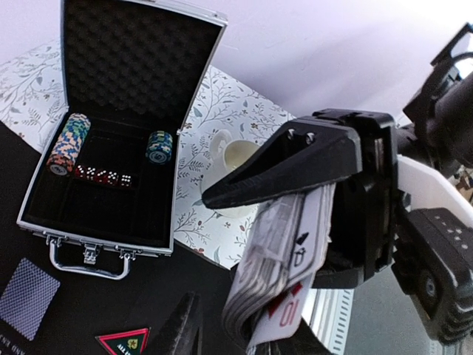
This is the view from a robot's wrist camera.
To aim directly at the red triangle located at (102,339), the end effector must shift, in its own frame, down.
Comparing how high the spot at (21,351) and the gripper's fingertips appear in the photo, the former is lower.
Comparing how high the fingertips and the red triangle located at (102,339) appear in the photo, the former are higher.
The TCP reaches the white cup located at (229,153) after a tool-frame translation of 1 cm left, 5 cm down and 29 cm forward.
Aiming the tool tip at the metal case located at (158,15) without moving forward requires 9 cm left and 15 cm up.
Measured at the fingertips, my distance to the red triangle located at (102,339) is 24 cm.
